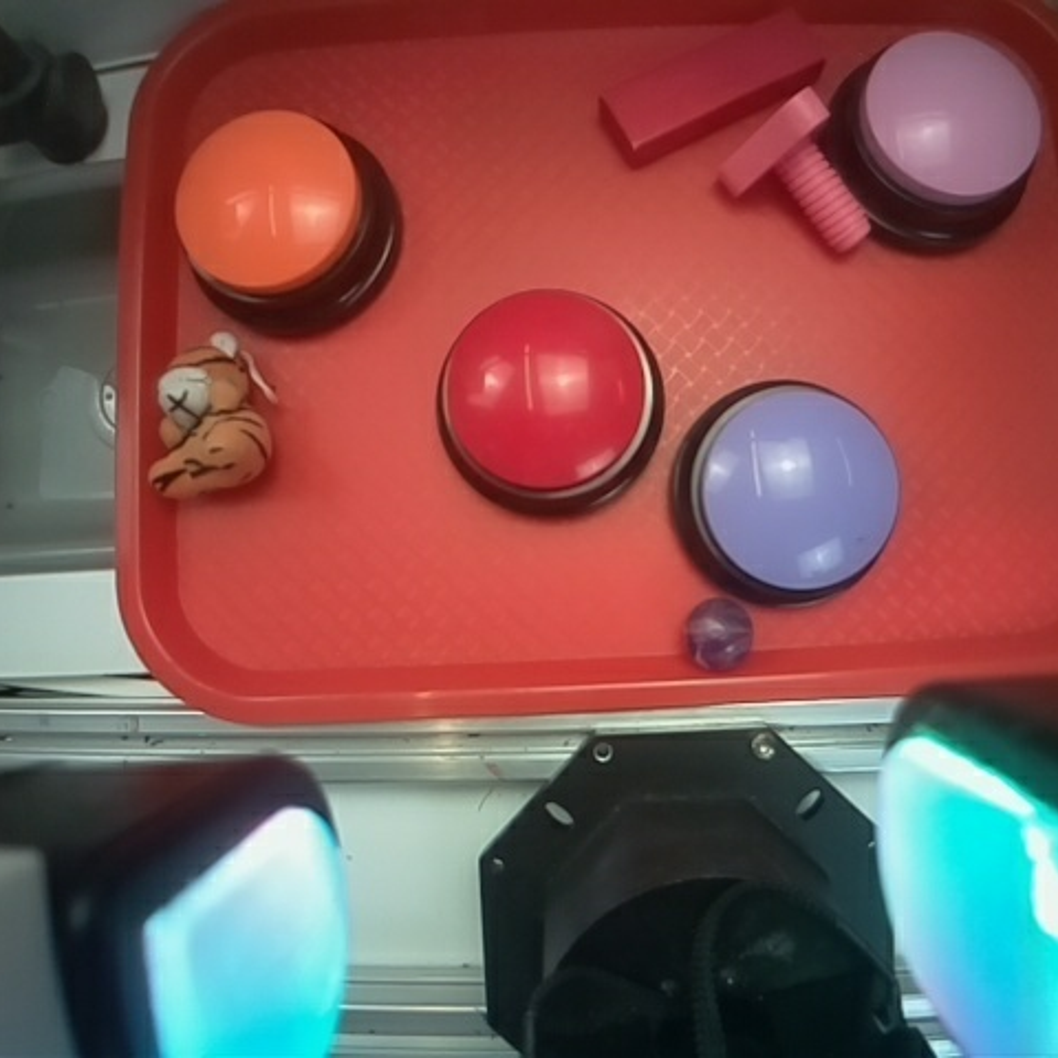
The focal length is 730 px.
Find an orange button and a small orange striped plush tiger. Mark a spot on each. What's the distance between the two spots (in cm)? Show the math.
Orange button: at (267, 192), depth ≈ 25.9 cm
Small orange striped plush tiger: at (212, 430), depth ≈ 25.8 cm
Gap in the image plane ≈ 9.0 cm
Depth gap = 25.9 - 25.8 = 0.1 cm
Total distance = √(gap in the image plane² + depth gap²) = √(9.0² + 0.1²) = 9.0 cm
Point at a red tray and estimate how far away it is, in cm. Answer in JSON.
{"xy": [355, 589], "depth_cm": 28.8}
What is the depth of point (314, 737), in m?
0.284
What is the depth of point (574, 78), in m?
0.304
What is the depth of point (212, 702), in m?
0.272
